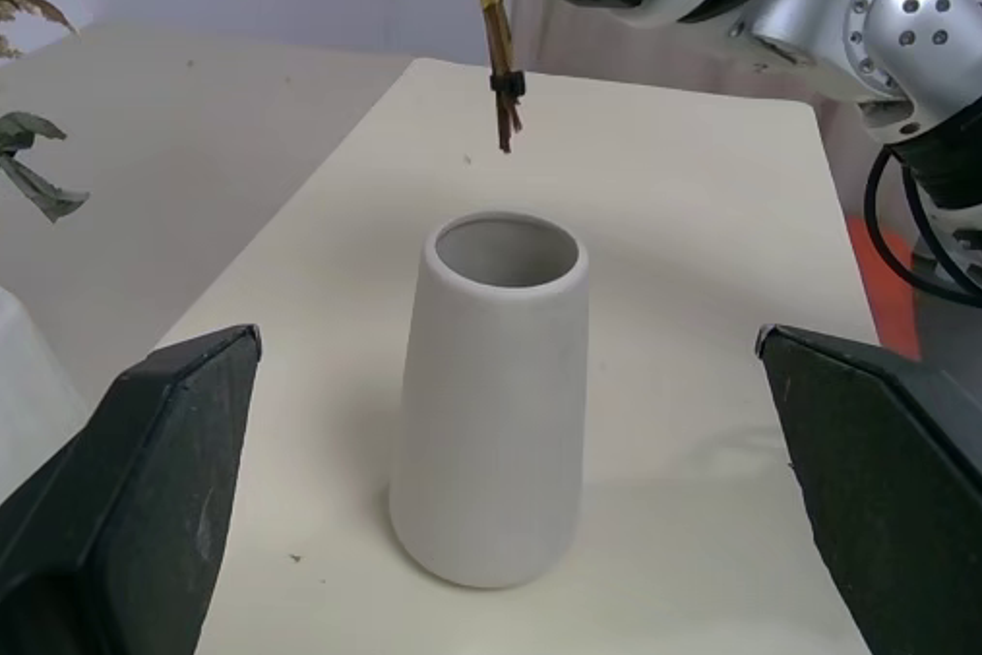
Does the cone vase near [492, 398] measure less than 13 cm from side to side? Yes
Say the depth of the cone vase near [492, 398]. 9.9 in
